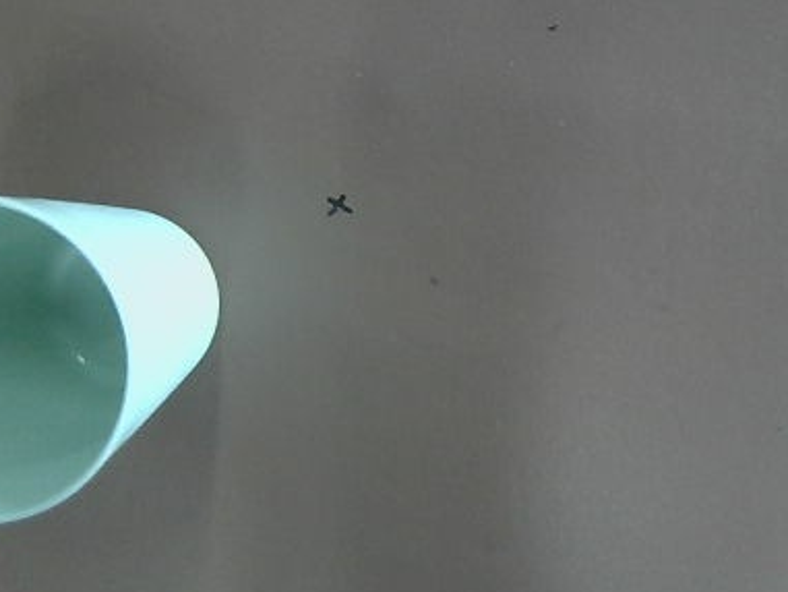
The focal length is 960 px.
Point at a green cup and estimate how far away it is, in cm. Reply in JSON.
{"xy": [36, 326], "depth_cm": 29.0}
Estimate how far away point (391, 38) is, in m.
0.290
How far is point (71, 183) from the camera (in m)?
0.297
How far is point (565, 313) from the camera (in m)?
0.293
